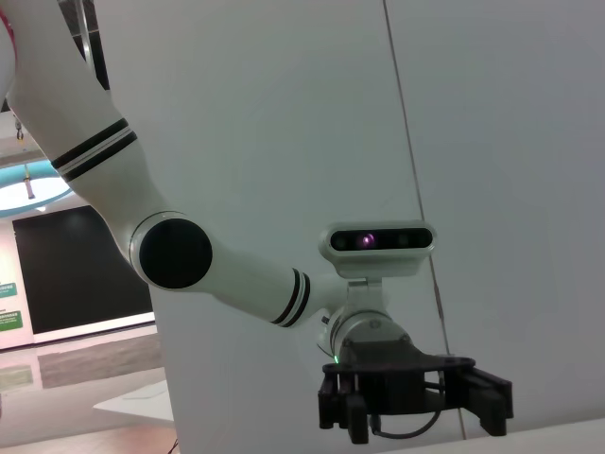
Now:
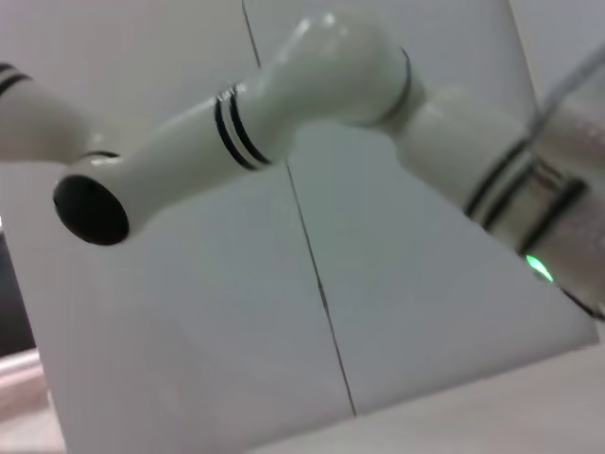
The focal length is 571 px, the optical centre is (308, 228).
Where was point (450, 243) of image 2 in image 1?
[590, 259]
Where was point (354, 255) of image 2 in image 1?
[477, 261]
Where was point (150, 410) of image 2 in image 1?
[254, 391]
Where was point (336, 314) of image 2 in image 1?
[450, 321]
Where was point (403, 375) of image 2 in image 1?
[519, 395]
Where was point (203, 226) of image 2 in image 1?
[320, 215]
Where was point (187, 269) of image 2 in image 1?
[300, 257]
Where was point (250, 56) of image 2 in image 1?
[384, 41]
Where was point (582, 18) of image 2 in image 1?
out of view
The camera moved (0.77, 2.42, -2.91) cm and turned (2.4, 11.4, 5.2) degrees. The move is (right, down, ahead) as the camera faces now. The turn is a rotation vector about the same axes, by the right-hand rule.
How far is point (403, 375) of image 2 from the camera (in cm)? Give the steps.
In image 1: (519, 395)
Lens distortion: small
Without the rotation = (519, 395) rotated by (-2.4, -11.4, -5.2) degrees = (414, 398)
Disparity in y = 398 - 375 = 23 px
Pixels from centre = 398 - 228 = 170 px
Depth = (focal length * move down - pixels from centre * move ahead) / disparity = (571 * 2.42 - 170 * (-2.91)) / 23 = (1381.82 - (-494.7)) / 23 = 1876.52 / 23 = 81.6 cm
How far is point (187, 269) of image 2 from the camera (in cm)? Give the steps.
In image 1: (300, 257)
Lens distortion: small
Without the rotation = (300, 257) rotated by (-2.4, -11.4, -5.2) degrees = (188, 288)
Disparity in y = 288 - 269 = 19 px
Pixels from centre = 288 - 228 = 60 px
Depth = (focal length * move down - pixels from centre * move ahead) / disparity = (571 * 2.42 - 60 * (-2.91)) / 19 = (1381.82 - (-174.6)) / 19 = 1556.42 / 19 = 81.9 cm
